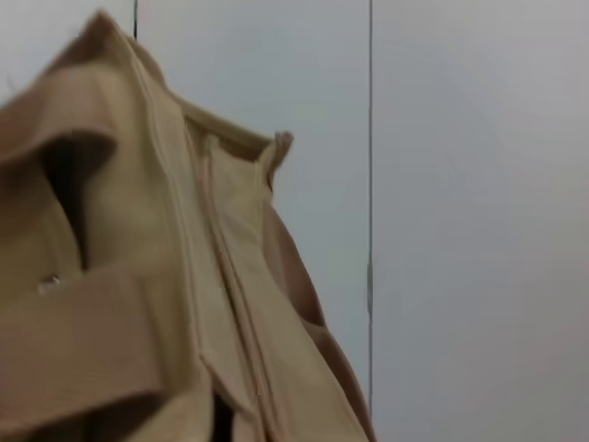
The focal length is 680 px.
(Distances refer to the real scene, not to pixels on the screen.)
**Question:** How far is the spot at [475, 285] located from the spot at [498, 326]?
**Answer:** 3.8 cm or so.

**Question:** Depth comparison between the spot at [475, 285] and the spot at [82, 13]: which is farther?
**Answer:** The spot at [82, 13] is deeper.

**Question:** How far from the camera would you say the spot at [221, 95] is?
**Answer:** 76.3 cm or so.

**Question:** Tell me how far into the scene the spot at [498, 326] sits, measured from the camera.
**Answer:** Somewhere near 54.4 cm.

